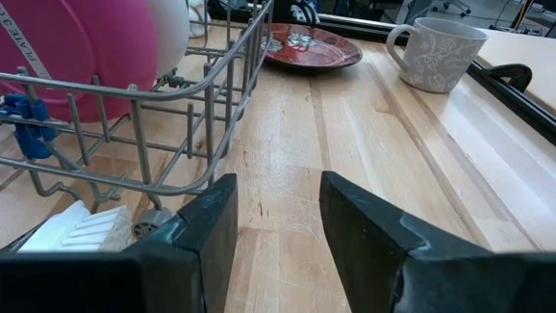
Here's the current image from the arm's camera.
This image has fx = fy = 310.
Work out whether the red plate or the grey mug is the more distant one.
the red plate
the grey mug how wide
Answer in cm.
12.8 cm
